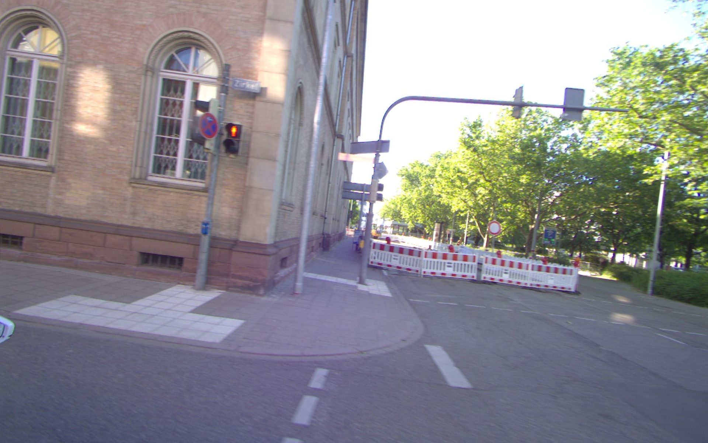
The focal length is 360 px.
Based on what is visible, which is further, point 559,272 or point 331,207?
point 331,207

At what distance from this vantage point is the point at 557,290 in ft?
51.3

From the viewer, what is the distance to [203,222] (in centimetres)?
652

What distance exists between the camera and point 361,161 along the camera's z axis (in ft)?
34.5

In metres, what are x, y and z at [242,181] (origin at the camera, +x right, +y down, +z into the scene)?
(-2.15, -0.91, 6.89)

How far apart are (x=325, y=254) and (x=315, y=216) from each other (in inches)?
101

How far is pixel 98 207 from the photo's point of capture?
689cm

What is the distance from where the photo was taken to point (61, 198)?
6.88 meters

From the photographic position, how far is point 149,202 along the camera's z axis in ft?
22.7

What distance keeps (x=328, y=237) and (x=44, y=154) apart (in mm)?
12920

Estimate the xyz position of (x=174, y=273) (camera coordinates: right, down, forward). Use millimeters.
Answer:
(-3378, 754, 6792)

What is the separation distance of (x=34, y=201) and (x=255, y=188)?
13.7 ft

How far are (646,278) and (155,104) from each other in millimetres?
25620

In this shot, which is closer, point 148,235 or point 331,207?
point 148,235

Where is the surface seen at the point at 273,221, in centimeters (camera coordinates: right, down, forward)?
(-161, -18, 713)

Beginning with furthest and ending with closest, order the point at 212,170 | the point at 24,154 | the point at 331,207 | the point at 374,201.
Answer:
the point at 331,207
the point at 374,201
the point at 24,154
the point at 212,170

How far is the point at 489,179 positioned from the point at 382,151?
2765cm

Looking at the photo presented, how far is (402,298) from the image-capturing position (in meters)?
9.28

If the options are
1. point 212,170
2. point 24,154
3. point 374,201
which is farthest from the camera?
point 374,201

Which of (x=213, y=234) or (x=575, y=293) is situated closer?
(x=213, y=234)

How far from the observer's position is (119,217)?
22.6 ft

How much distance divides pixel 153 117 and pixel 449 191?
43027mm

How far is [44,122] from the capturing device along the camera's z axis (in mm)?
7285
